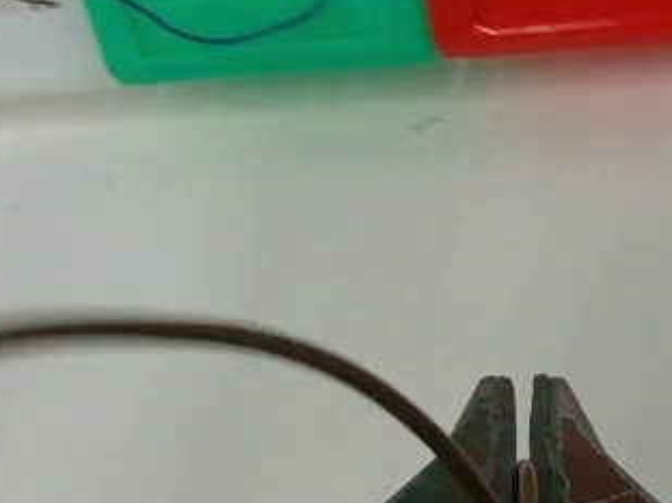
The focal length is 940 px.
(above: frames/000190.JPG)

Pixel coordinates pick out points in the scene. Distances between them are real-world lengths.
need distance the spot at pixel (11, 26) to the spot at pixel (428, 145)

Around 155 millimetres, point to point.

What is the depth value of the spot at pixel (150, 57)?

It's roughly 332 millimetres from the lens.

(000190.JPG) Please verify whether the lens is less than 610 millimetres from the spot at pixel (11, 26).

Yes

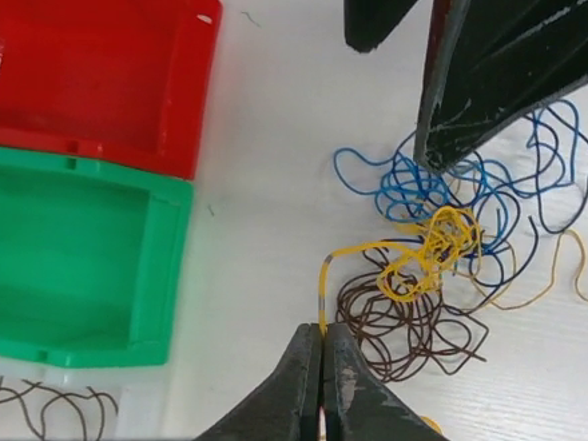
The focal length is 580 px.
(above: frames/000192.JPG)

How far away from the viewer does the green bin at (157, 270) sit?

370 millimetres, roughly.

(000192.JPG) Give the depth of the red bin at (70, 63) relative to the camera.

Close to 429 millimetres.

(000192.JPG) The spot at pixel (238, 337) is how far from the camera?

The camera is 400 millimetres from the spot at pixel (238, 337).

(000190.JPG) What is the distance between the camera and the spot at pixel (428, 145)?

About 306 millimetres.

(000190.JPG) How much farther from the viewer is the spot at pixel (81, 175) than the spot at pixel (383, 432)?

That's about 107 millimetres.

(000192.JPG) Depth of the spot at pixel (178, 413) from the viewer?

I'd estimate 402 millimetres.

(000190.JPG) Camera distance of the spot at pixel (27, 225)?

Depth: 376 millimetres.

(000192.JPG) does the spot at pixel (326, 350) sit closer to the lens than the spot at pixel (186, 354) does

Yes

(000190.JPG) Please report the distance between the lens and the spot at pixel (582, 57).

About 293 millimetres.

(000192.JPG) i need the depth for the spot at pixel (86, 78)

Approximately 426 millimetres.

